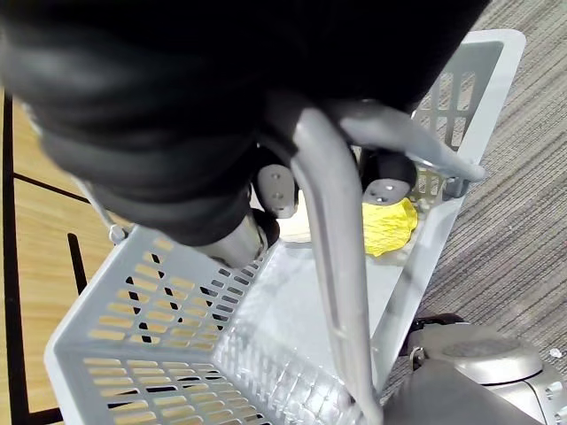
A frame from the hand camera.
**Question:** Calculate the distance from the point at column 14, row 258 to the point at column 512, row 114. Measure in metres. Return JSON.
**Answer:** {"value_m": 1.018}

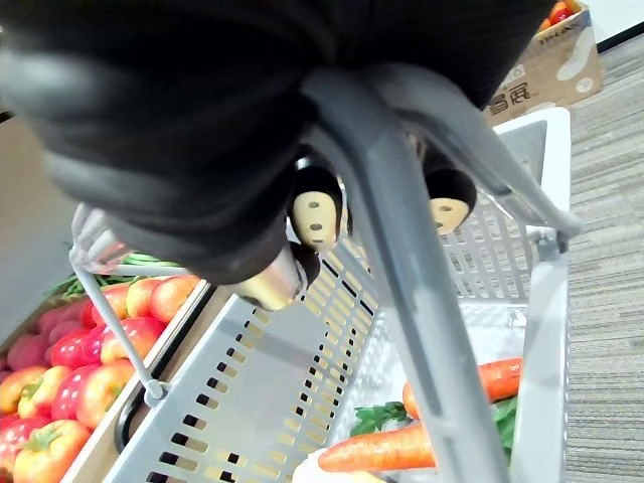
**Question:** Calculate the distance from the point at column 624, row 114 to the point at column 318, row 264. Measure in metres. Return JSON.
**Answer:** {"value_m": 1.385}

